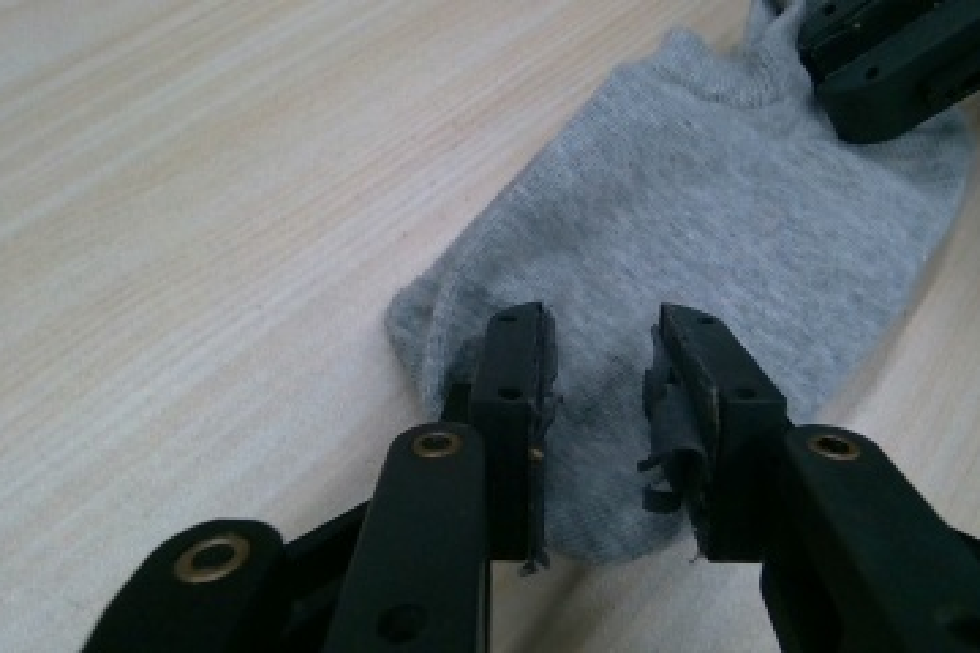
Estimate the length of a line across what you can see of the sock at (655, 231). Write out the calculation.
True size ~ 8.0 cm
Edges: (558, 136), (827, 399)
Size in the image = sqrt((827 - 558)**2 + (399 - 136)**2) = 376 px
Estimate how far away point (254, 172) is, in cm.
13.6
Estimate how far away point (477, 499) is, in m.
0.06
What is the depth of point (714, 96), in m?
0.15
